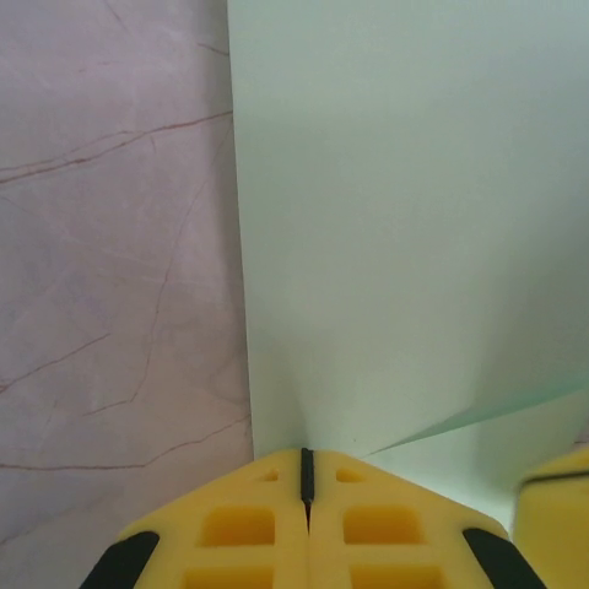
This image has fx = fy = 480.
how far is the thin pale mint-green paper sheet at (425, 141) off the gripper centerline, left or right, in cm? Right by 2.3 centimetres
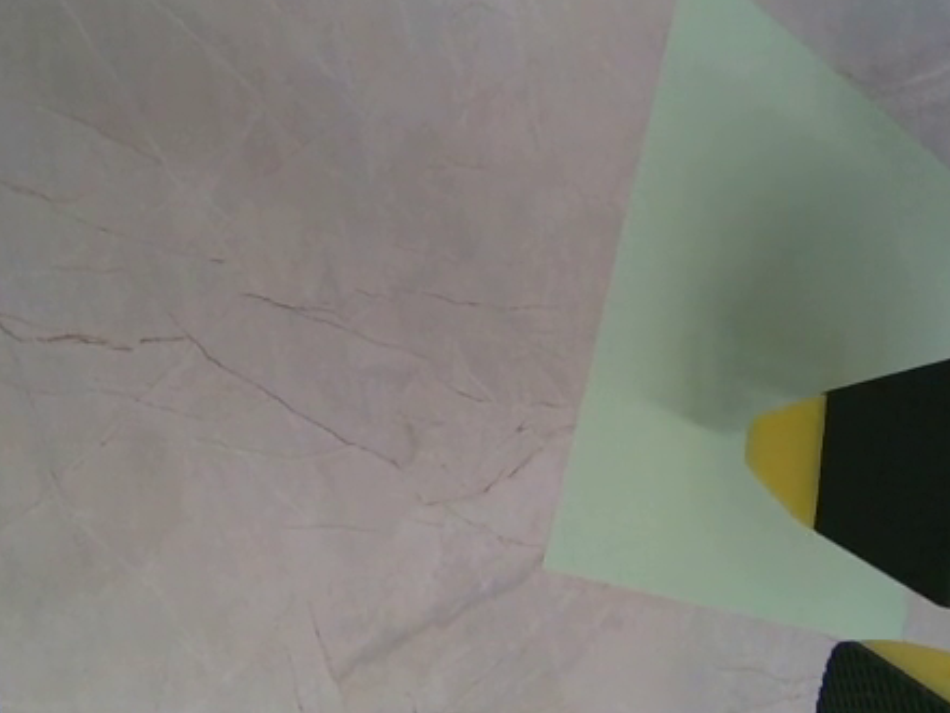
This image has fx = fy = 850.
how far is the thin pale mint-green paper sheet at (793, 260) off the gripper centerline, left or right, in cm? Right by 13.4 centimetres
